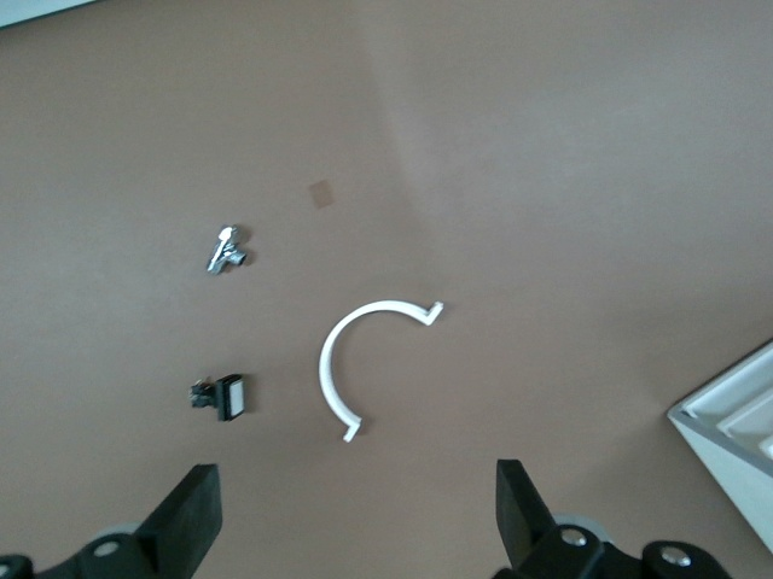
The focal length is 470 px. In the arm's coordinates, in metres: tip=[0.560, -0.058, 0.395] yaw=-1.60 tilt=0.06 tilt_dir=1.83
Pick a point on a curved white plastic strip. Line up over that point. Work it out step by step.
Curved white plastic strip: at (419, 314)
Where the gripper would land: (400, 311)
Gap right in the picture ~ 0.023 m
Gap up in the picture ~ 0.000 m
Picture right, in the arm's axes = (cos(yaw), sin(yaw)) = (cos(-1.60), sin(-1.60)) = (-0.029, -1.000)
Picture up, in the arm's axes = (-sin(yaw), cos(yaw)) = (1.000, -0.029)
Move = gap right * picture right + gap up * picture up = 0.023 * (-0.029, -1.000) + 0.000 * (1.000, -0.029) = (-0.001, -0.023) m
New position = tip + move = (0.560, -0.058) + (-0.001, -0.023) = (0.559, -0.081) m
Distance to move = sqrt((-0.001)**2 + (-0.023)**2) = 0.023 m
Lined up before the move (within 0.02 m)? 0.023 >= 0.02, so no
